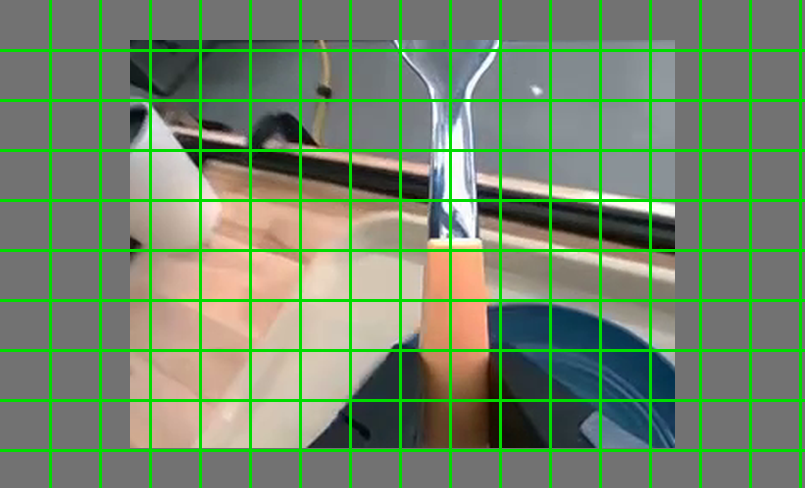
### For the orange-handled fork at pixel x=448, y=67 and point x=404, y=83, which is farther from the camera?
Point x=404, y=83.

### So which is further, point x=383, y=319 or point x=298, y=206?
Point x=298, y=206.

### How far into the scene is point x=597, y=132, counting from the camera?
160.6 cm.

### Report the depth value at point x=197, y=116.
268.6 cm.

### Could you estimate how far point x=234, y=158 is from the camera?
70.3 cm.

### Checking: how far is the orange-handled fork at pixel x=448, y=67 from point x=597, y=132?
160.6 cm.

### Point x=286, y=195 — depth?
62.4 cm.

